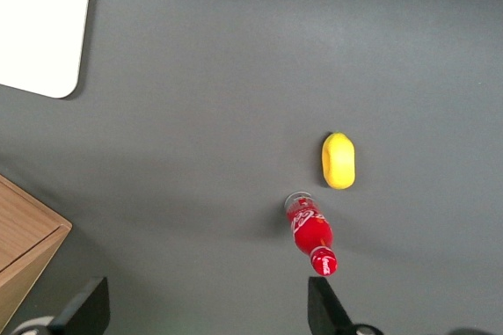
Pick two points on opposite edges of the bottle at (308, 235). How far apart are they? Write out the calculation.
Actual size ≈ 5.3 cm
Edge pixels: (294, 242), (330, 225)
Size in the image = √((330 - 294)² + (242 - 225)²) = 40 px
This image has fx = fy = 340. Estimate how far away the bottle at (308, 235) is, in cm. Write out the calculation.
Depth = focal length × actual size / size in the image = 340 × 5.3 / 40 = 45.0 cm
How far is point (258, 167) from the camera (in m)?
0.544
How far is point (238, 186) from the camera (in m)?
0.553
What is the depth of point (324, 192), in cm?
55.1
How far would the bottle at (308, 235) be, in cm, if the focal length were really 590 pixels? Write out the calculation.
Depth = focal length × actual size / size in the image = 590 × 5.3 / 40 = 78.2 cm
